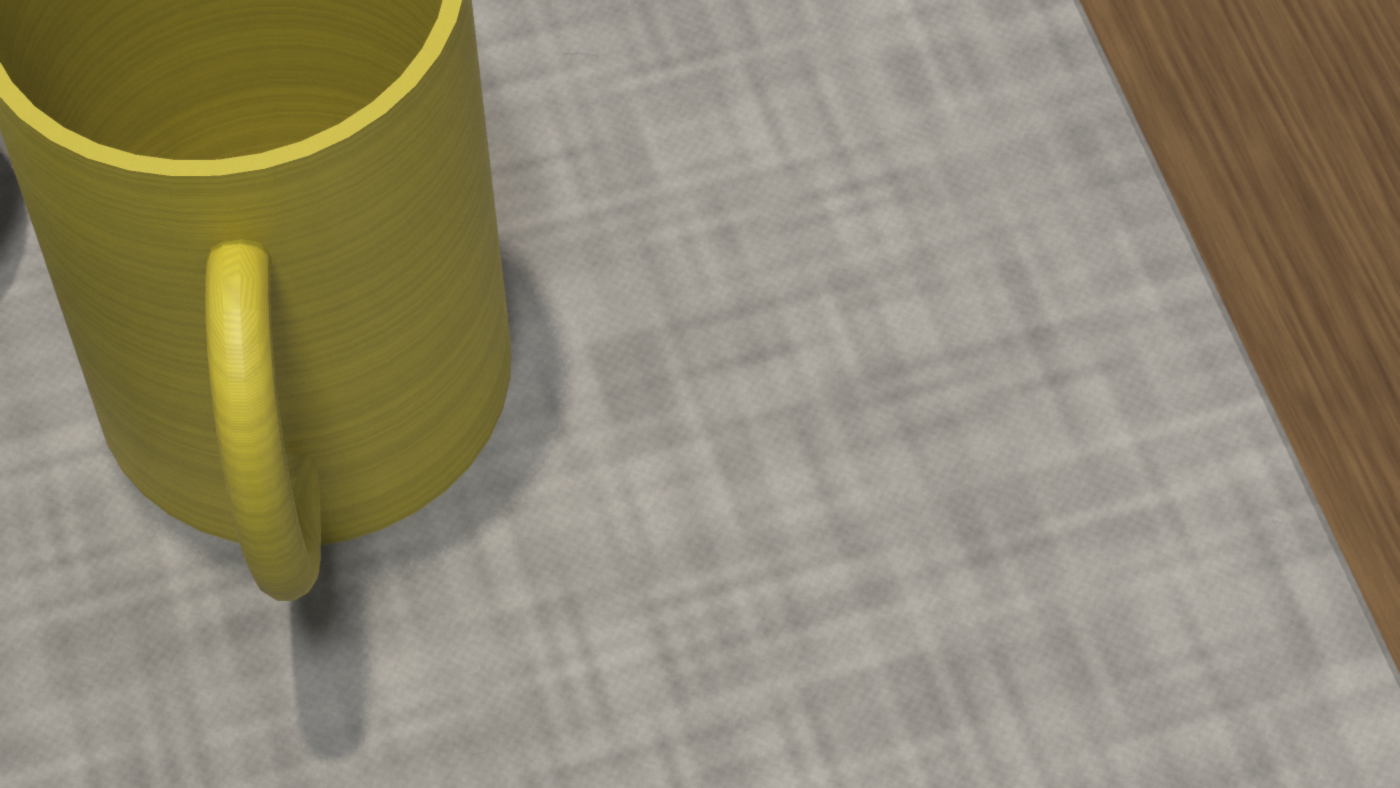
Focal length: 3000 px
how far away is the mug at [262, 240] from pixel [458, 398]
78 mm
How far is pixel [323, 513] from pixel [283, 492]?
72 mm
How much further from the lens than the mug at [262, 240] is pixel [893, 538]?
81 mm
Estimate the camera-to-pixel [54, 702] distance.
532 mm
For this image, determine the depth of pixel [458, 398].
536 mm
